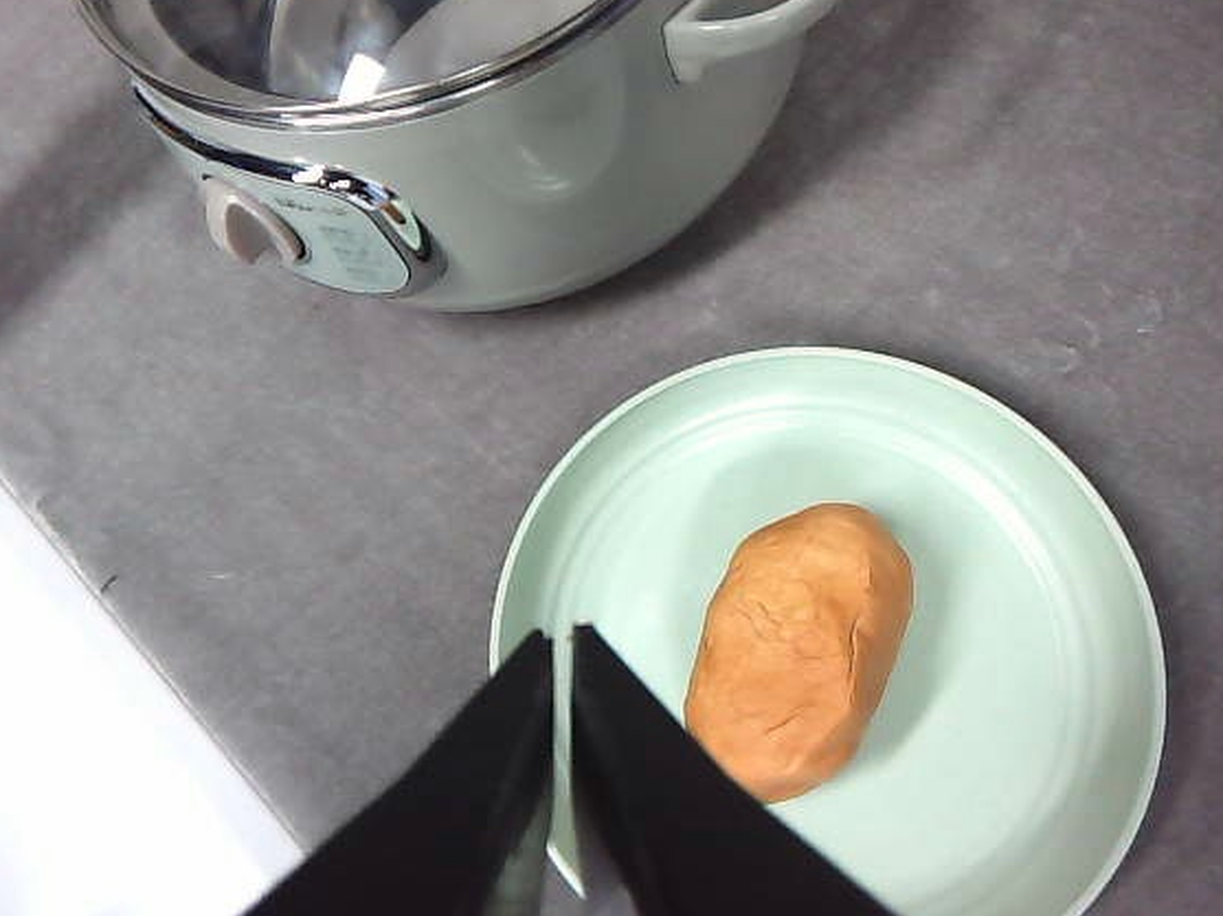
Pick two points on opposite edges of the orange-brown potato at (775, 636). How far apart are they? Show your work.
Real size: about 5.4 cm
Edges: (710, 605), (886, 689)
Apparent size = sqrt((886 - 710)^2 + (689 - 605)^2) = 195 px
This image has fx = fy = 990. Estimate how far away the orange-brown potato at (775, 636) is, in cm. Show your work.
Depth = focal length * real size / apparent size = 990 * 5.4 / 195 = 27.4 cm
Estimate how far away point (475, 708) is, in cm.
10.2
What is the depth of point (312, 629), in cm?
37.6
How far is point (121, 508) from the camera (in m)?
0.41
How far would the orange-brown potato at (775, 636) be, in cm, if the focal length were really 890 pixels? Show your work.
Depth = focal length * real size / apparent size = 890 * 5.4 / 195 = 24.6 cm
